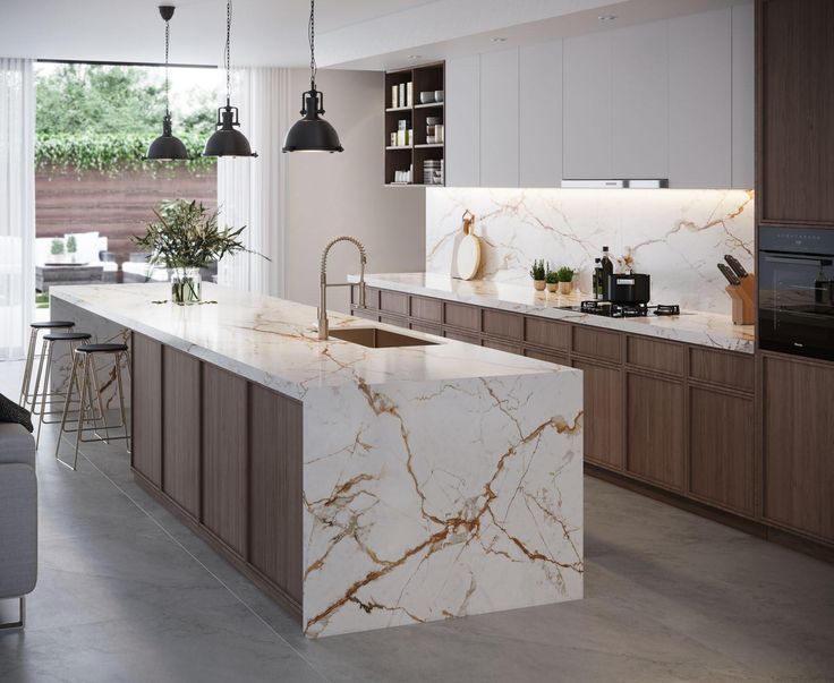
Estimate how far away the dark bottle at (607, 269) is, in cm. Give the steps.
Opposite edges: (607, 246), (608, 300)
Actual size ≈ 30.5 cm
Size in the image = √((608 - 607)² + (300 - 246)²) = 54 px
Focal length ≈ 1180 px
Distance = focal length · actual size / size in the image = 1180 · 30.5 / 54 = 666.5 cm
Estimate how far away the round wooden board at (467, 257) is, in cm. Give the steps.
Opposite edges: (469, 234), (469, 280)
Actual size ≈ 32.8 cm
Size in the image = 280 - 234 = 46 px
Distance = focal length · actual size / size in the image = 1180 · 32.8 / 46 = 841.4 cm
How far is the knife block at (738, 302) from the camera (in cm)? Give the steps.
Opposite edges: (748, 273), (749, 325)
Actual size ≈ 25.4 cm
Size in the image = √((749 - 748)² + (325 - 273)²) = 52 px
Distance = focal length · actual size / size in the image = 1180 · 25.4 / 52 = 576.4 cm
